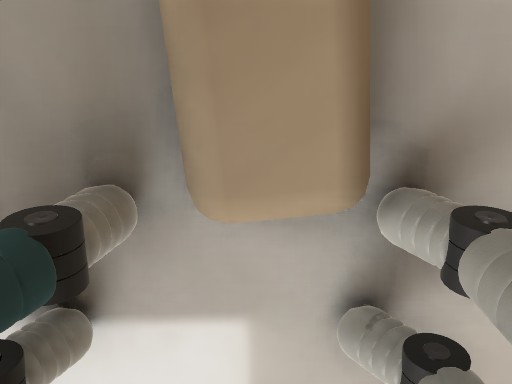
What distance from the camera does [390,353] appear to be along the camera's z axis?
0.125 metres

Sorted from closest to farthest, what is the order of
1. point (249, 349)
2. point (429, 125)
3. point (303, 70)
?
point (303, 70)
point (429, 125)
point (249, 349)

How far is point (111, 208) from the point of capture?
0.115m

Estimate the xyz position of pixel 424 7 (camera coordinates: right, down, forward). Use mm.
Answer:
(41, -44, 117)

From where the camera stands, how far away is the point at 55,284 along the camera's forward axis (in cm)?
9.7

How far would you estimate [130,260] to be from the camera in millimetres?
138

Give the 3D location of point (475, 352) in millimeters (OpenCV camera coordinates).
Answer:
(70, 51, 155)

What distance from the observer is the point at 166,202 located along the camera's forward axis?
13.2cm

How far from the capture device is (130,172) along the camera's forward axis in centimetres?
12.9

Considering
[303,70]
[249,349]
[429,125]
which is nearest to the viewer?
[303,70]

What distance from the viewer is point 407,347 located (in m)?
0.122

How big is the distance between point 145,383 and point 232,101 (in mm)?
100

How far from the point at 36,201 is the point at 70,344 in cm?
3.9

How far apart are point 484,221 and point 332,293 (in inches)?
2.14

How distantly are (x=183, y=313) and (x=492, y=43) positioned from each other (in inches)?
4.40

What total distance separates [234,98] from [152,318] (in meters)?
0.077

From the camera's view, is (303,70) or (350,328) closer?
(303,70)

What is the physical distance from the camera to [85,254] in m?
0.105

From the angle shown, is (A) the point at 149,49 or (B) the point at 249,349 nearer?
(A) the point at 149,49

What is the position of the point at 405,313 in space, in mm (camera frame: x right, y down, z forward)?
(46, 37, 148)

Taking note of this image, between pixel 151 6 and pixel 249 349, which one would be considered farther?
pixel 249 349

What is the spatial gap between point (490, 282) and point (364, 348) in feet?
0.159

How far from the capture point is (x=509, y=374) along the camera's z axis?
0.158 meters
